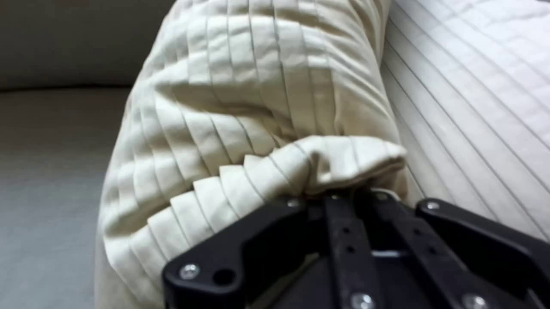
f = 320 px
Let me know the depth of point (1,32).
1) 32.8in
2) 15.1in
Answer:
2
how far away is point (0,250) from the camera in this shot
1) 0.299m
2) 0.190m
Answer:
1
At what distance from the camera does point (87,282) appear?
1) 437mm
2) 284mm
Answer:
2
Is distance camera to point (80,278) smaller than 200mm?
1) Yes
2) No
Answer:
2
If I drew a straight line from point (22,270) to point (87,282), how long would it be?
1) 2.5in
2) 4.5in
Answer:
1
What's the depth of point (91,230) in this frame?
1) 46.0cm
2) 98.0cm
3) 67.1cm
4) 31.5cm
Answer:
4
